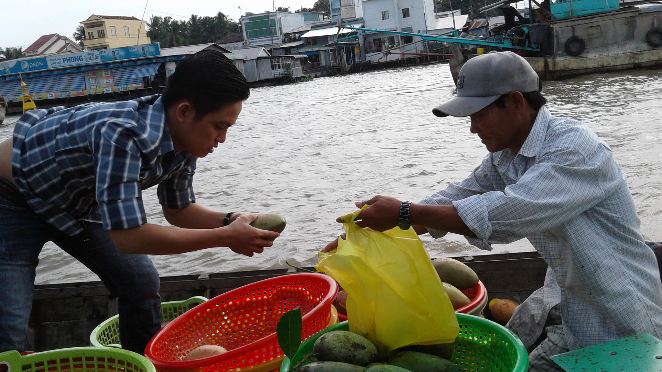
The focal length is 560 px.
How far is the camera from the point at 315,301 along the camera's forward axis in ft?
7.45

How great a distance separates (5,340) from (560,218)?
1.90 metres

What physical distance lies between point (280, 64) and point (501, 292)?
4258 centimetres

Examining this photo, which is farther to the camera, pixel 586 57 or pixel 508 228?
pixel 586 57

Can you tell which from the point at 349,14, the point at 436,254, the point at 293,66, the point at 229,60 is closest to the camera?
the point at 229,60

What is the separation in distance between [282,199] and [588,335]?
21.2 feet

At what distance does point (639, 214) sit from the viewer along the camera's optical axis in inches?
236

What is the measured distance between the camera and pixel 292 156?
11498 mm

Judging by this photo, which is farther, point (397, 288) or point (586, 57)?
point (586, 57)

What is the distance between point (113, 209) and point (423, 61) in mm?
47319

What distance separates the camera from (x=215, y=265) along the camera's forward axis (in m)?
5.90

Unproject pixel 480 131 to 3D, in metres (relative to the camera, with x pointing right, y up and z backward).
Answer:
(0.52, 0.19, -1.93)

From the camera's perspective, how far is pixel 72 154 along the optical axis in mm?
1928

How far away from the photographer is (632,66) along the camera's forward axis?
20116mm

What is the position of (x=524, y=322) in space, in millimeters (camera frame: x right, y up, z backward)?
(787, -555, -2270)

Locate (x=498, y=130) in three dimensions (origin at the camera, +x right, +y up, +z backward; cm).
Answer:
(57, 19, -192)

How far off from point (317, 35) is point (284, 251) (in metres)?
45.5

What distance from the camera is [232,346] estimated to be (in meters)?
2.27

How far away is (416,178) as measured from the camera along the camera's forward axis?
8465mm

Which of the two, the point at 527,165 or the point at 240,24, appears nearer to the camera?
the point at 527,165

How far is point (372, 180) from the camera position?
862 centimetres

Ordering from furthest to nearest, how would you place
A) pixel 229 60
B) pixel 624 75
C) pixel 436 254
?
1. pixel 624 75
2. pixel 436 254
3. pixel 229 60

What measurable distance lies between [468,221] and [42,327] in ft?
8.96
